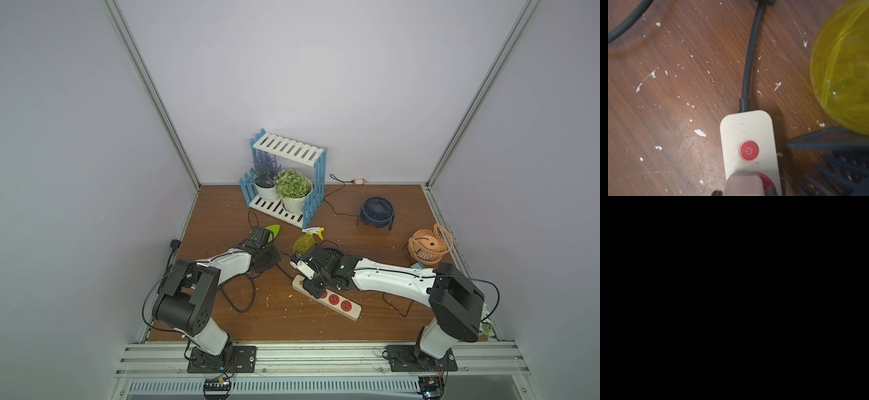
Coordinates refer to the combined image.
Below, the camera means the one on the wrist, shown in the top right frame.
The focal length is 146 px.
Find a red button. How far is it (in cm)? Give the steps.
Position in the image: (749, 151)
Opposite edges: (741, 157), (756, 143)
Size in the image = √((756 - 741)² + (157 - 143)²) = 21 px
Actual size ≈ 1.4 cm
Depth = focal length × actual size / size in the image = 146 × 1.4 / 21 = 9.7 cm
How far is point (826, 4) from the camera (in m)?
0.125
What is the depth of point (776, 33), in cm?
13.2
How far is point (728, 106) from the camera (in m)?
0.139
